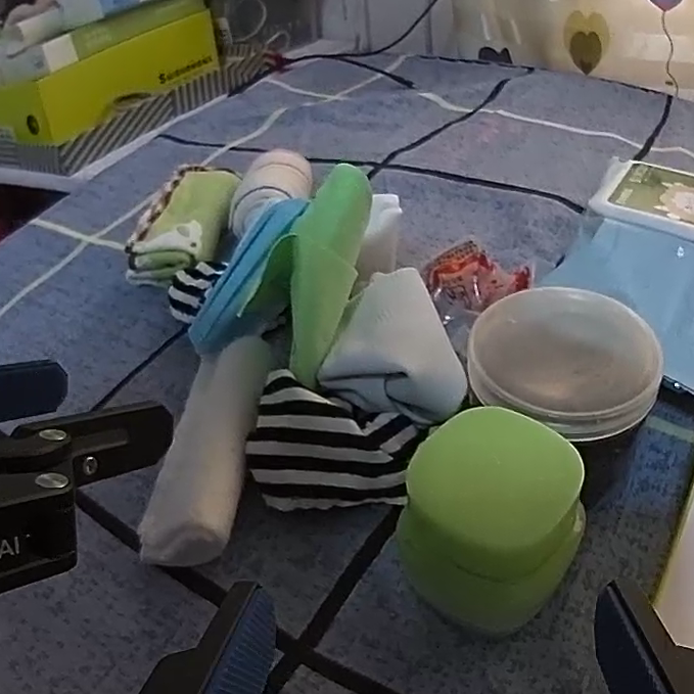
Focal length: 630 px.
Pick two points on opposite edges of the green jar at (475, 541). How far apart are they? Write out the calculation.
Physical span ≈ 6.9 cm
Edge pixels: (440, 613), (536, 421)
Span in pixels = √((536 - 440)² + (613 - 421)²) = 215 px
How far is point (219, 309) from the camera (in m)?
0.270
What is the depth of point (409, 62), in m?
0.648
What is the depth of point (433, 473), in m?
0.182
